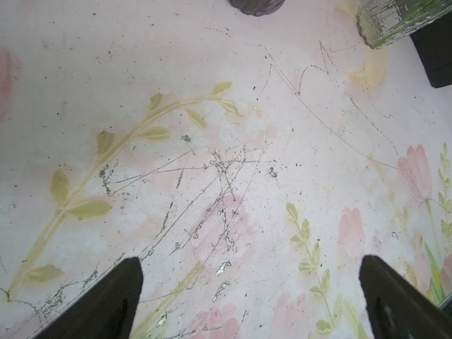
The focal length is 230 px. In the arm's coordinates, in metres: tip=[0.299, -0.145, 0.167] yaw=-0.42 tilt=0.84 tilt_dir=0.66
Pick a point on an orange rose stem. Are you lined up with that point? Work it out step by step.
Orange rose stem: pixel (56, 220)
Where the gripper would land, going straight down: (177, 231)
Offset right in the image ≈ -0.094 m
Offset up in the image ≈ 0.013 m
Image right, in the arm's axes = (cos(yaw), sin(yaw)) = (cos(-0.42), sin(-0.42)) = (0.913, -0.408)
Image up, in the arm's axes = (-sin(yaw), cos(yaw)) = (0.408, 0.913)
Move = offset right · image right + offset up · image up = -0.094 · (0.913, -0.408) + 0.013 · (0.408, 0.913) = (-0.081, 0.050) m
Goal = tip + move = (0.299, -0.145) + (-0.081, 0.050) = (0.218, -0.095) m
Length of the move = √((-0.081)² + 0.050²) = 0.095 m
Lined up (within 0.02 m)? 0.095 ≥ 0.02, so no
